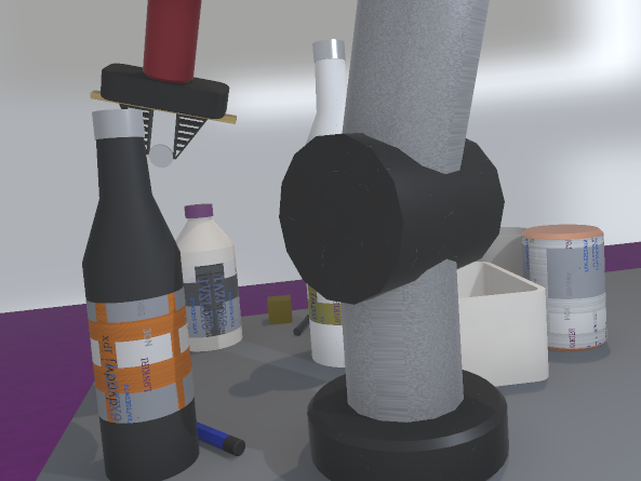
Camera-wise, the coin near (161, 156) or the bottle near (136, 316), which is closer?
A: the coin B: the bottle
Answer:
B
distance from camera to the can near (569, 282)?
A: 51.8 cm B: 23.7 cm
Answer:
A
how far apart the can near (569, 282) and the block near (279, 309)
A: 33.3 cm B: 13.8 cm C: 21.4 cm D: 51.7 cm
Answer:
A
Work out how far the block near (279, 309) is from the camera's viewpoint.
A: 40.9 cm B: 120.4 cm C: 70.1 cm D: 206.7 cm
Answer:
C
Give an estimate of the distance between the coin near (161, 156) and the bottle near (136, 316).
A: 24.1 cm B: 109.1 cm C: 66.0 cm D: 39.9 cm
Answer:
A
